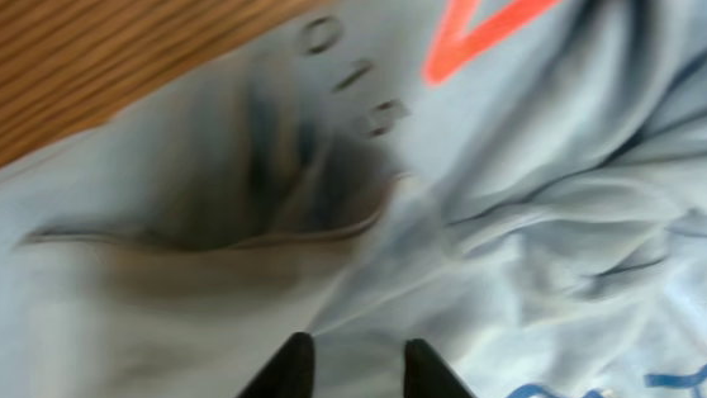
From the camera, how far is the spot at 689,119? Measure in centimeters. Answer: Roughly 12.1 centimetres.
From the camera, how far is the spot at 523,123? Measure in centimeters. Answer: Roughly 12.8 centimetres.
From the camera, how far is the spot at 166,320? Measure in centimeters. Answer: Roughly 14.7 centimetres.
From the camera, how far is the spot at 305,0? Measure in centimeters. Answer: Roughly 13.5 centimetres.
From the camera, how far is the spot at 293,28? Measure in centimeters. Answer: Roughly 13.6 centimetres.
From the camera, how far is the spot at 488,200? Measure in centimeters. Answer: Roughly 13.6 centimetres.
depth of the spot at 297,93
Measure in centimeters. Answer: Roughly 14.0 centimetres.
If you measured straight from the spot at 166,320 to the spot at 297,93 with a ruler, what would you get? Measure in centimeters. Answer: Roughly 9.2 centimetres.
